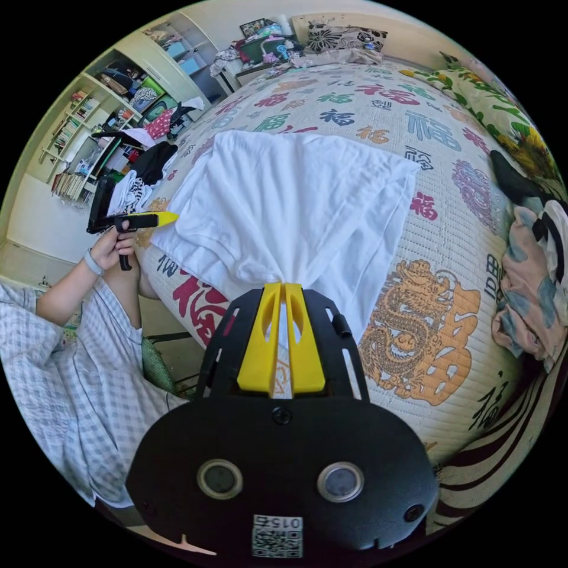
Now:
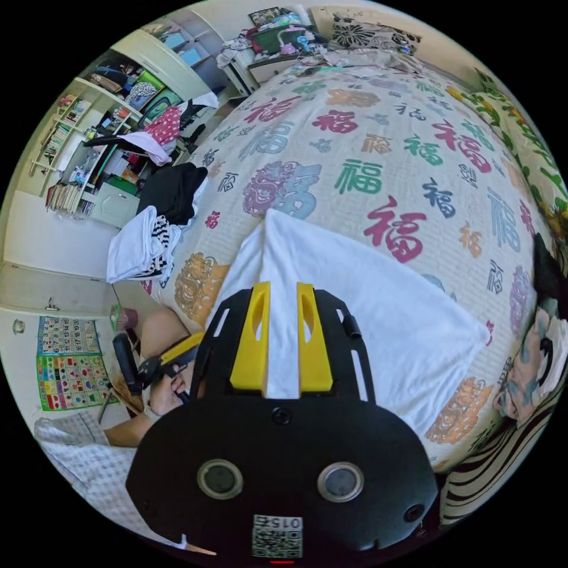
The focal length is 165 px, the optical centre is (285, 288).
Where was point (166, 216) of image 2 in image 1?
[142, 178]
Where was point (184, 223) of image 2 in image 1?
[154, 183]
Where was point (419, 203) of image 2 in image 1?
[315, 122]
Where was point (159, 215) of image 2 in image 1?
[137, 177]
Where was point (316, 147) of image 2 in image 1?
[249, 116]
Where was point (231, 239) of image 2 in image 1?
[178, 182]
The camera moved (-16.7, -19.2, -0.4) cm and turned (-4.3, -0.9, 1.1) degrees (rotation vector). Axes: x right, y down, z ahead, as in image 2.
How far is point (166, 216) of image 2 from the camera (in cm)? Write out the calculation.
In image 1: (142, 178)
Lens distortion: too large to triangulate
Depth ≈ 32.6 cm
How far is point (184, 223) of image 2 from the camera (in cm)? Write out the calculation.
In image 1: (154, 183)
Lens distortion: too large to triangulate
Depth ≈ 35.0 cm
